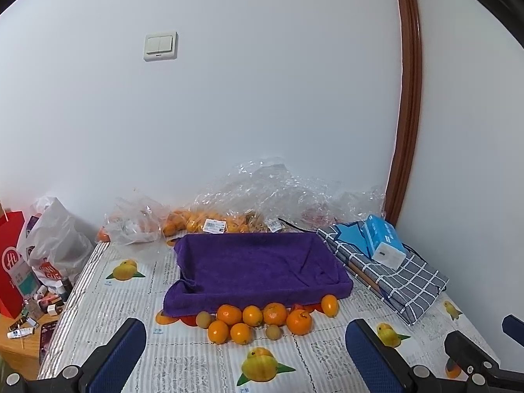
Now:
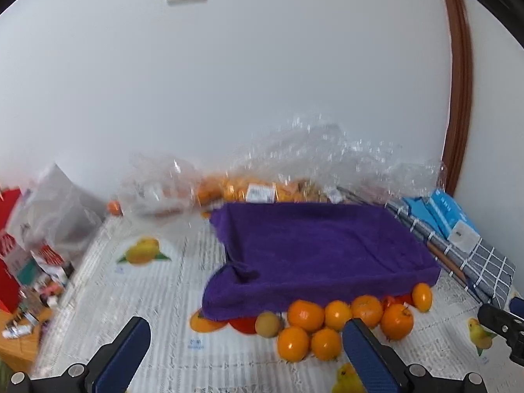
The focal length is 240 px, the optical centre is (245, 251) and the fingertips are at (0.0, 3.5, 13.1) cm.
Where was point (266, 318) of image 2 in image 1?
[202, 316]
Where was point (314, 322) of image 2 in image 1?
[234, 319]
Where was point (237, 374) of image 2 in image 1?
[182, 349]
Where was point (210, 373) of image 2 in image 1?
[166, 348]
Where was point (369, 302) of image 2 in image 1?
[276, 307]
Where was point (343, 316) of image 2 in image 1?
[255, 316]
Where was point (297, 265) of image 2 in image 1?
[232, 281]
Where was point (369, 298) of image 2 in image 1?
[276, 304]
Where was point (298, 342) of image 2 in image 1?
[220, 331]
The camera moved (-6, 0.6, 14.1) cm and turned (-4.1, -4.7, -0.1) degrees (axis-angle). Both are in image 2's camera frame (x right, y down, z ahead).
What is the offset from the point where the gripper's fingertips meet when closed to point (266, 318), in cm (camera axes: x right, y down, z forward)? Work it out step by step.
Match in image 1: (202, 316)
Lens distortion: too large to triangulate
Depth by eye ≈ 23.9 cm
Right of the camera ≈ 2.1 cm
Down from the camera ≈ 6.9 cm
Offset = (right, down, depth) - fingertips = (2.1, 6.9, 23.9) - (0.0, 3.5, 13.1) = (2.1, 3.4, 10.8) cm
Between the fingers? no
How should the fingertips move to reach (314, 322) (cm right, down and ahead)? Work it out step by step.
Match in image 1: (234, 319)
Lens distortion: too large to triangulate
Depth by eye ≈ 23.0 cm
Right of the camera ≈ 7.1 cm
Down from the camera ≈ 7.2 cm
Offset = (right, down, depth) - fingertips = (7.1, 7.2, 23.0) - (0.0, 3.5, 13.1) = (7.1, 3.7, 9.9) cm
Between the fingers? no
